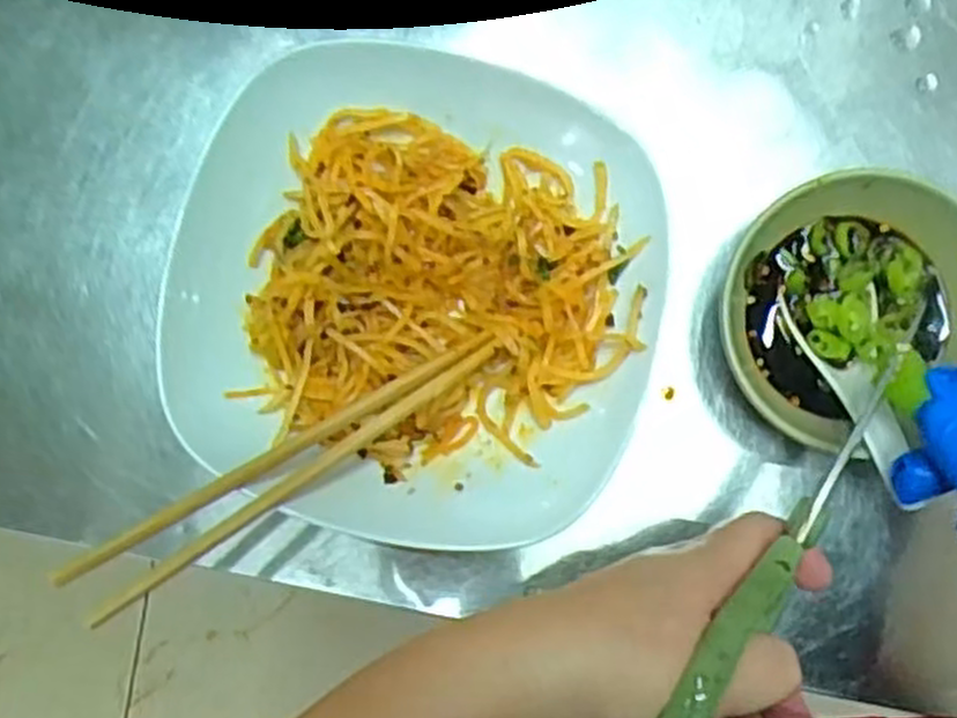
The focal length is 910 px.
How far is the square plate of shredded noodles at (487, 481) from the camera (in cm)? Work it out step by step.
Edge pixels: (159, 299), (665, 299)
Real size: about 21.8 cm
Size in the image = 665 - 159 = 506 px
Distance = focal length * real size / size in the image = 910 * 21.8 / 506 = 39.2 cm
